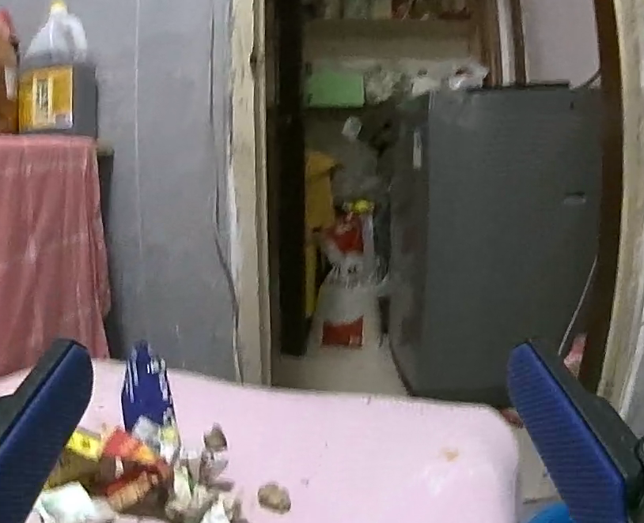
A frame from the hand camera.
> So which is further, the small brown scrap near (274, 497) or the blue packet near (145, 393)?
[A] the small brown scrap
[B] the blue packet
[B] the blue packet
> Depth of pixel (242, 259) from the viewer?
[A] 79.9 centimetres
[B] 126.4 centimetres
[A] 79.9 centimetres
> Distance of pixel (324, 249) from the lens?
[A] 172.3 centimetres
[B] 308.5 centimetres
[A] 172.3 centimetres
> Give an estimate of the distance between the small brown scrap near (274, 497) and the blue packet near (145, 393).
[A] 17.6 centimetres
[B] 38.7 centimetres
[A] 17.6 centimetres
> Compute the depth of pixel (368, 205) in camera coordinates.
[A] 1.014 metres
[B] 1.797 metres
[B] 1.797 metres
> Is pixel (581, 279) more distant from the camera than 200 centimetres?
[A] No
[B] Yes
[A] No
